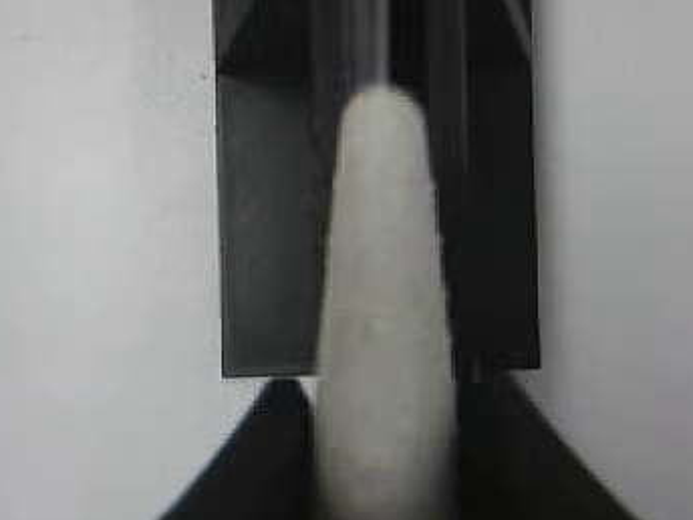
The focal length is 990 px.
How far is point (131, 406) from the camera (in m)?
0.25
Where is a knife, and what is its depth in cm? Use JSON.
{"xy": [381, 309], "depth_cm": 11.1}
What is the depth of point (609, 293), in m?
0.25
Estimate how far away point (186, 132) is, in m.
0.25
